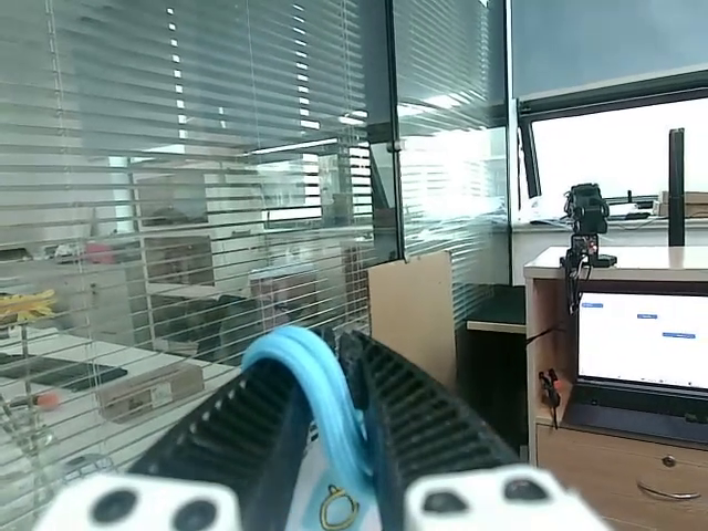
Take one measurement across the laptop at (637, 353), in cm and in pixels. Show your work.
True size ≈ 36.0 cm
Edges: (635, 433), (639, 293)
Apparent size = √((639 - 635)² + (433 - 293)²) = 140 px
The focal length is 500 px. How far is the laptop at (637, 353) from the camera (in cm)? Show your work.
Depth = focal length · true size / apparent size = 500 · 36.0 / 140 = 128.6 cm
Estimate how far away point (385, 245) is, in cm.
137.7
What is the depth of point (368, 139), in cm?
131.6
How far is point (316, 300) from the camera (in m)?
1.128
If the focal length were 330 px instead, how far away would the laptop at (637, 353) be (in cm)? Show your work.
Depth = focal length · true size / apparent size = 330 · 36.0 / 140 = 84.9 cm
